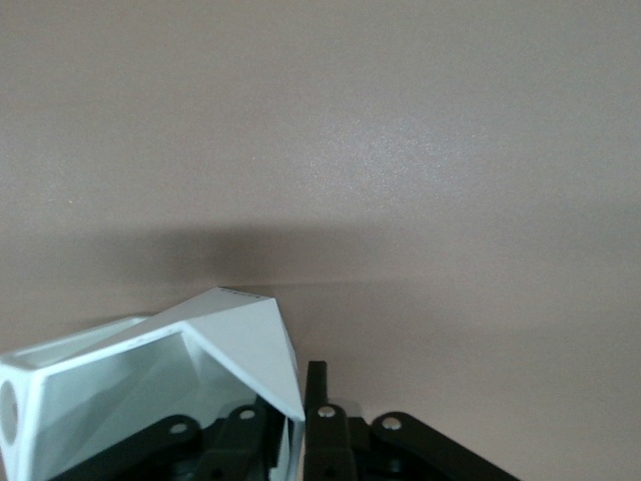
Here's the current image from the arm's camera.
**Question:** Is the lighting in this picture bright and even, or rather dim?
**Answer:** It's rather dim, with a soft patch of glare on the plain surface and some shadow.

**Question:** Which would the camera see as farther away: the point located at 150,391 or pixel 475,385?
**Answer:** Pixel 475,385.

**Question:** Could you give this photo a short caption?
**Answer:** A black gripper holding a white, angular, open-sided object in front of a plain beige-grey surface.

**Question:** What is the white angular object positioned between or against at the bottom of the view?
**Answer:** The black gripper fingers

